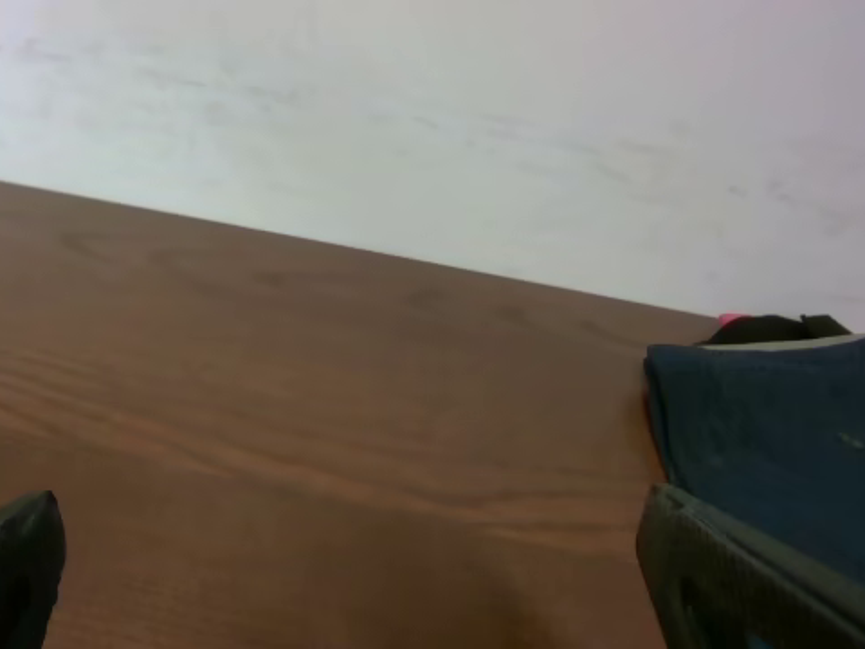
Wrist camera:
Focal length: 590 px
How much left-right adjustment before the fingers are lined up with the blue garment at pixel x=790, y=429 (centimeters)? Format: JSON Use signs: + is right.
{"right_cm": 28}

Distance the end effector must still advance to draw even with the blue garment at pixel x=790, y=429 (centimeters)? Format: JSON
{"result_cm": 24}

